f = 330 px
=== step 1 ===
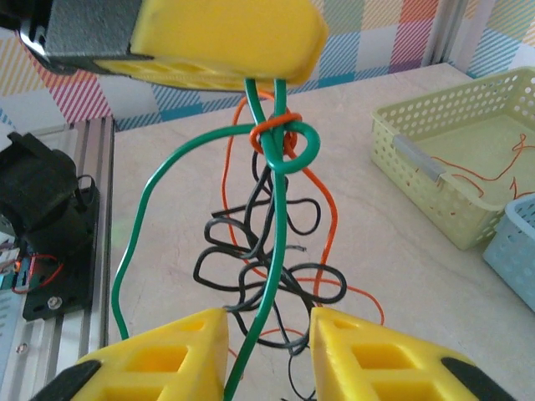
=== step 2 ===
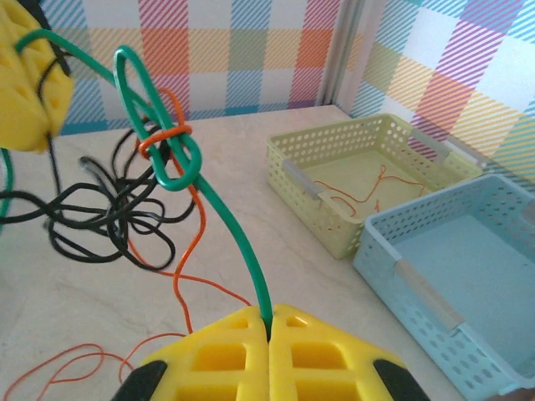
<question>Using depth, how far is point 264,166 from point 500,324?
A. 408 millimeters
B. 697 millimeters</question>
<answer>A.</answer>
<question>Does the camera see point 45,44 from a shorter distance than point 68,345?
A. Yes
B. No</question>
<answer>A.</answer>
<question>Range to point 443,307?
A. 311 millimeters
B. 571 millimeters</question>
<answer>A.</answer>
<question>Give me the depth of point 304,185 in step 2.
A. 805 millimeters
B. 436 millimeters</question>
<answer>B.</answer>
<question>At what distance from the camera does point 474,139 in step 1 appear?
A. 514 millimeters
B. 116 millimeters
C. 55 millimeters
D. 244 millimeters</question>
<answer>A.</answer>
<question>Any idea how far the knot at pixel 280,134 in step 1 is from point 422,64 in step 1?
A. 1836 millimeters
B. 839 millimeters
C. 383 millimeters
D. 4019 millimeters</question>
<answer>B.</answer>
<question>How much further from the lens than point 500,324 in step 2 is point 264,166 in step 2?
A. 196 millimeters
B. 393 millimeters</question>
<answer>A.</answer>
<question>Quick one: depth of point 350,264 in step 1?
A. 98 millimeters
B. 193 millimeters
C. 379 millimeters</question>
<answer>C.</answer>
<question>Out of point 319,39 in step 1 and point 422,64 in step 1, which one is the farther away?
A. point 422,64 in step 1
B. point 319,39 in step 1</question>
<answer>A.</answer>
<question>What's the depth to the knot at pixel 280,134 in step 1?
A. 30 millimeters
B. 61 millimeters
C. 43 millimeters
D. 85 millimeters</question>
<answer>D.</answer>
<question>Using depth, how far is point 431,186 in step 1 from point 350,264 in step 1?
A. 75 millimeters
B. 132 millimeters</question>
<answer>B.</answer>
